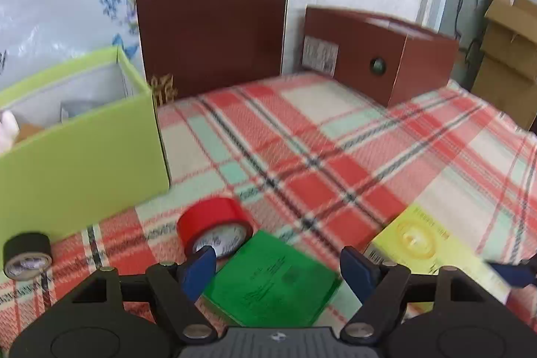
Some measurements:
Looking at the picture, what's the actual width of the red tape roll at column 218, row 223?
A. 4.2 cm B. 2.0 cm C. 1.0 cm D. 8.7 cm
A
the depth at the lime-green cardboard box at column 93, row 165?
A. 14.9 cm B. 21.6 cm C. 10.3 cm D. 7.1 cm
A
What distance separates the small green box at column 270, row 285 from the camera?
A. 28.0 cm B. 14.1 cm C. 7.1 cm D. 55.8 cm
B
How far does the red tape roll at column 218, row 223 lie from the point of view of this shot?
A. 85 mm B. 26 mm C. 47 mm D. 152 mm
D
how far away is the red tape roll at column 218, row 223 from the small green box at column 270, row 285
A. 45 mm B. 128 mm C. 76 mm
A
